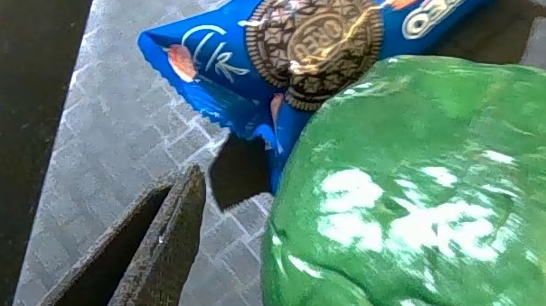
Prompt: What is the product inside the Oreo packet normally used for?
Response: Eating as a snack

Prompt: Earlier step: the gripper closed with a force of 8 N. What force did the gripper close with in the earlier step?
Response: The gripper closed with a force of 8 N.

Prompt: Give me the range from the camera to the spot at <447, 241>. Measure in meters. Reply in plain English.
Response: It's about 0.099m away.

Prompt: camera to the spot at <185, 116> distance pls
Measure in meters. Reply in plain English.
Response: I'd estimate 0.204m.

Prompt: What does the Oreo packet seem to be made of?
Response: It seems to be made of thin, shiny plastic film.

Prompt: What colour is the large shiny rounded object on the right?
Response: Green

